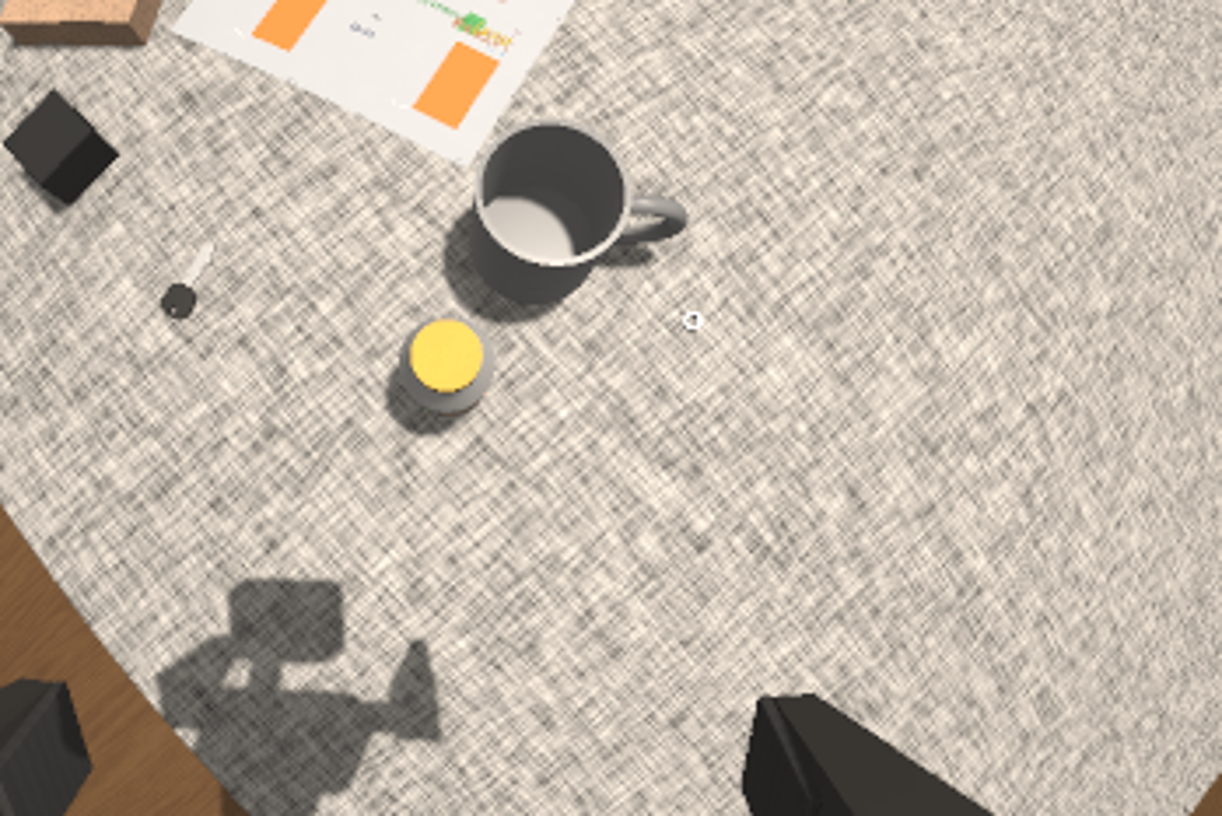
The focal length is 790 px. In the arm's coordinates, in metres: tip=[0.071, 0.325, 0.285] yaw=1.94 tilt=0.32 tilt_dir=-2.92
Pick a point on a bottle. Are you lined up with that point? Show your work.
Bottle: at (446, 365)
Where the gripper would land: (440, 525)
Offset right in the picture ≈ 0.004 m
Offset up in the picture ≈ 0.074 m
Picture right, in the arm's axes = (cos(yaw), sin(yaw)) = (cos(1.94), sin(1.94)) = (-0.361, 0.933)
Picture up, in the arm's axes = (-sin(yaw), cos(yaw)) = (-0.933, -0.361)
Move = offset right × picture right + offset up × picture up = 0.004 × (-0.361, 0.933) + 0.074 × (-0.933, -0.361) = (-0.070, -0.023) m
New position = tip + move = (0.071, 0.325) + (-0.070, -0.023) = (0.001, 0.302) m
Length of the move = √((-0.070)² + (-0.023)²) = 0.074 m
Lined up (within 0.02 m)? 0.074 ≥ 0.02, so no
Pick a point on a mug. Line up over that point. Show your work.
Mug: at (554, 211)
Where the gripper would land: (440, 525)
Offset right in the picture ≈ 0.060 m
Offset up in the picture ≈ 0.170 m
Picture right, in the arm's axes = (cos(yaw), sin(yaw)) = (cos(1.94), sin(1.94)) = (-0.361, 0.933)
Picture up, in the arm's axes = (-sin(yaw), cos(yaw)) = (-0.933, -0.361)
Move = offset right × picture right + offset up × picture up = 0.060 × (-0.361, 0.933) + 0.170 × (-0.933, -0.361) = (-0.180, -0.005) m
New position = tip + move = (0.071, 0.325) + (-0.180, -0.005) = (-0.109, 0.320) m
Length of the move = √((-0.180)² + (-0.005)²) = 0.180 m
Lined up before moving (within 0.02 m)? 0.180 ≥ 0.02, so no
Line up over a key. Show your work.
Key: at (183, 288)
Where the gripper would land: (440, 525)
Offset right in the picture ≈ -0.143 m
Offset up in the picture ≈ 0.128 m
Picture right, in the arm's axes = (cos(yaw), sin(yaw)) = (cos(1.94), sin(1.94)) = (-0.361, 0.933)
Picture up, in the arm's axes = (-sin(yaw), cos(yaw)) = (-0.933, -0.361)
Move = offset right × picture right + offset up × picture up = -0.143 × (-0.361, 0.933) + 0.128 × (-0.933, -0.361) = (-0.068, -0.180) m
New position = tip + move = (0.071, 0.325) + (-0.068, -0.180) = (0.003, 0.145) m
Length of the move = √((-0.068)² + (-0.180)²) = 0.192 m
Lined up before moving (within 0.02 m)? 0.192 ≥ 0.02, so no
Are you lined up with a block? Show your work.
Block: at (61, 148)
Where the gripper would land: (440, 525)
Offset right in the picture ≈ -0.210 m
Offset up in the picture ≈ 0.202 m
Picture right, in the arm's axes = (cos(yaw), sin(yaw)) = (cos(1.94), sin(1.94)) = (-0.361, 0.933)
Picture up, in the arm's axes = (-sin(yaw), cos(yaw)) = (-0.933, -0.361)
Move = offset right × picture right + offset up × picture up = -0.210 × (-0.361, 0.933) + 0.202 × (-0.933, -0.361) = (-0.113, -0.269) m
New position = tip + move = (0.071, 0.325) + (-0.113, -0.269) = (-0.042, 0.056) m
Length of the move = √((-0.113)² + (-0.269)²) = 0.292 m
Lined up (within 0.02 m)? 0.292 ≥ 0.02, so no
